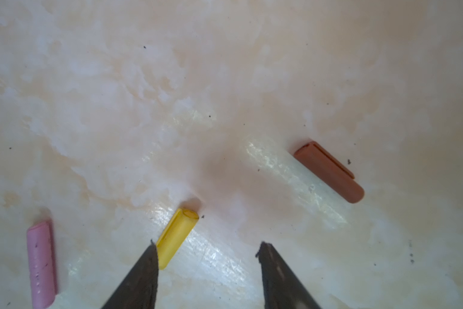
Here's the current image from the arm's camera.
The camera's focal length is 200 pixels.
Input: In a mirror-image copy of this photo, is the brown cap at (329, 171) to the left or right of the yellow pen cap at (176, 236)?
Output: Left
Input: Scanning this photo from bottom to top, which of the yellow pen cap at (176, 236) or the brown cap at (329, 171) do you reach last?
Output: The brown cap
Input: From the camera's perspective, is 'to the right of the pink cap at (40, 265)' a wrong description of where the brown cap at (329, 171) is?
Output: No
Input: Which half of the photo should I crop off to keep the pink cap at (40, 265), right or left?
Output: Right
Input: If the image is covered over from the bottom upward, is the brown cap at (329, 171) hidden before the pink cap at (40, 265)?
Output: No
